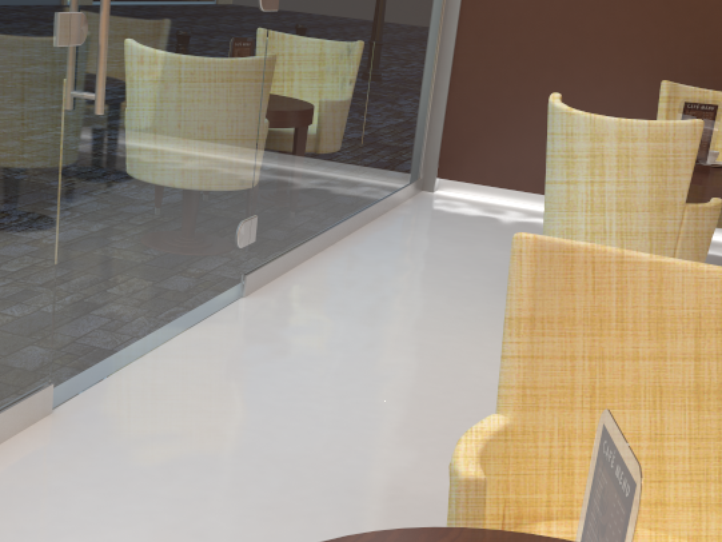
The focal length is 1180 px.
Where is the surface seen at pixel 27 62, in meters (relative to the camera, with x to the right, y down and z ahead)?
(-0.92, -0.58, 3.22)

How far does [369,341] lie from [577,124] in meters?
1.20

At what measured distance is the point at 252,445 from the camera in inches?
144

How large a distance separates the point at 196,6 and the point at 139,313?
3.67ft

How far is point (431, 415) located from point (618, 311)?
186 centimetres

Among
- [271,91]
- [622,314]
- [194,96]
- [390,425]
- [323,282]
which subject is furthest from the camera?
[323,282]

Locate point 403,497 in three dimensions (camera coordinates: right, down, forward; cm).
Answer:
(12, 66, 344)

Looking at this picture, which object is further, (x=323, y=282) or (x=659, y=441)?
(x=323, y=282)

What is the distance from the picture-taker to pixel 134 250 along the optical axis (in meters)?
4.08

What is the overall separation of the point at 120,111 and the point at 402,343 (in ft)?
5.36

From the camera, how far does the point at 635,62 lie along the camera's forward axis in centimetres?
775

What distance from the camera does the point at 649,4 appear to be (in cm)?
767

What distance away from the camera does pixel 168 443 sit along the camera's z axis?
11.8ft

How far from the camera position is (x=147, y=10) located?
386cm

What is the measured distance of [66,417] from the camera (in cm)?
368

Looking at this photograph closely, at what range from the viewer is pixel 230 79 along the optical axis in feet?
15.2

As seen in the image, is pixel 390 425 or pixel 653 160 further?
pixel 653 160

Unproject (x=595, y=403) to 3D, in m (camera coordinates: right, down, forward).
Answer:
(0.45, 0.26, 2.33)

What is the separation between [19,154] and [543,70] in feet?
17.2

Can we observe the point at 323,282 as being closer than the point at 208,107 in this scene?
No

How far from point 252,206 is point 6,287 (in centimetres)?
194

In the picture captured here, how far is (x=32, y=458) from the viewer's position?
335cm

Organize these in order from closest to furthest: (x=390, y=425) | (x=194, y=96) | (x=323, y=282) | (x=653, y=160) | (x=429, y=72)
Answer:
1. (x=390, y=425)
2. (x=194, y=96)
3. (x=653, y=160)
4. (x=323, y=282)
5. (x=429, y=72)
